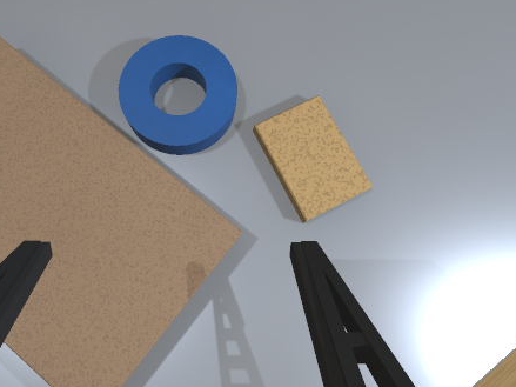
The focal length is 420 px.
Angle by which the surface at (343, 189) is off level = 0 deg
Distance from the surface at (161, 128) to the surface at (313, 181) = 8.9 centimetres
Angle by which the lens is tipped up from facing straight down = 12 deg
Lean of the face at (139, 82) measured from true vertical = 90 deg
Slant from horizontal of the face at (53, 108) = 0 deg
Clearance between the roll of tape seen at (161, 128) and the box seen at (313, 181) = 1.4 centimetres
